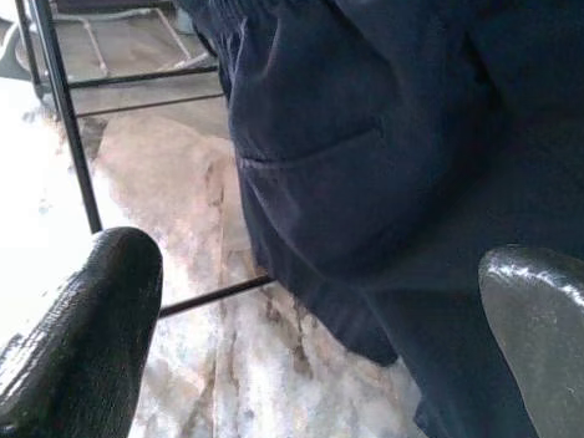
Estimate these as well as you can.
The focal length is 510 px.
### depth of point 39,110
About 117.4 cm.

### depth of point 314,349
About 84.9 cm.

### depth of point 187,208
About 103.0 cm.

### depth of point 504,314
About 9.1 cm.

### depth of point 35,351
About 6.0 cm.

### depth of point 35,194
About 99.4 cm.

